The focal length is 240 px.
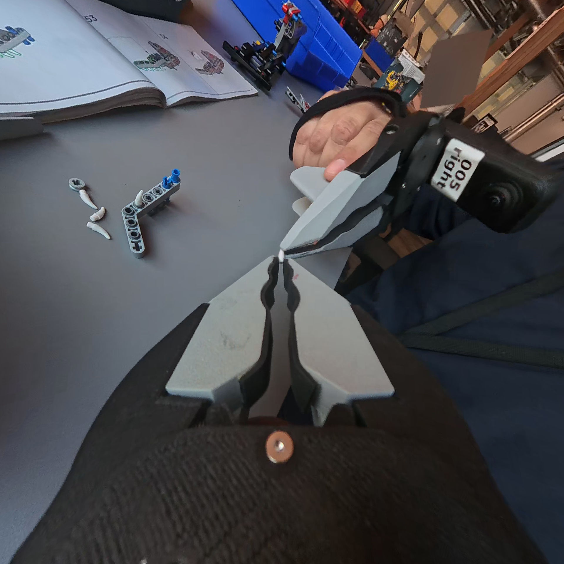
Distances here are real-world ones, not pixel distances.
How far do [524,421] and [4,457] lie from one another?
0.944 ft

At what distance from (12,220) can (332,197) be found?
0.565 ft

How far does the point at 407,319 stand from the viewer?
0.283 metres

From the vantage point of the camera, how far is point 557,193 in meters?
0.143

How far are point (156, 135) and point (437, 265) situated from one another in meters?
0.335

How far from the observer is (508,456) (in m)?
0.164

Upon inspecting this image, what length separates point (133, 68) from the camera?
199 millimetres

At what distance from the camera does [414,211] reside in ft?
1.321

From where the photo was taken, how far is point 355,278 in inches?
22.11

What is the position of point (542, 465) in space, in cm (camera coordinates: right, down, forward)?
(16.8, 11.8, 15.3)

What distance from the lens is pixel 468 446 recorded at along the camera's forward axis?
5.3cm

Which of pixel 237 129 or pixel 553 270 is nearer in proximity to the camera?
pixel 553 270

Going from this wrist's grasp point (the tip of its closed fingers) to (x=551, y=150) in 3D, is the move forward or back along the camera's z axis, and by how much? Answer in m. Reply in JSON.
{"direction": "forward", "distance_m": 0.631}

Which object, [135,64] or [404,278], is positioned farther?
[404,278]

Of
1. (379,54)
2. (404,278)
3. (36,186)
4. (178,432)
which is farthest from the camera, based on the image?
(379,54)

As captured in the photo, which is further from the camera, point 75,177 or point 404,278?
point 404,278

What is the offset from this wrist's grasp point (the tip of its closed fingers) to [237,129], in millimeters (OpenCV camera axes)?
(-53, -169, 133)

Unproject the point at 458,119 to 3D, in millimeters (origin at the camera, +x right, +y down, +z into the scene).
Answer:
(1603, -1475, 2143)

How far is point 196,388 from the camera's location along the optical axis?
0.065m

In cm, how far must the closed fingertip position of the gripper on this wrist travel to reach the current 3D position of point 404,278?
24.8

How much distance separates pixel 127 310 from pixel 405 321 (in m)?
0.280

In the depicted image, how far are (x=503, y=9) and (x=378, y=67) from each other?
5.199 m

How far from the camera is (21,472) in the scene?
0.087 metres

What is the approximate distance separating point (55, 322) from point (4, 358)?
0.020 meters

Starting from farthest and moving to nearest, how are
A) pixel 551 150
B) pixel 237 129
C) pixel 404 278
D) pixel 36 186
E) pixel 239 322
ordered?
pixel 551 150
pixel 404 278
pixel 237 129
pixel 36 186
pixel 239 322

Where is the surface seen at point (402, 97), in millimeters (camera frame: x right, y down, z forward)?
(390, -597, 764)

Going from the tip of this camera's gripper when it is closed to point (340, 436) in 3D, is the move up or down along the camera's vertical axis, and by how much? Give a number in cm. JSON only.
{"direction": "down", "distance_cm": 4.9}
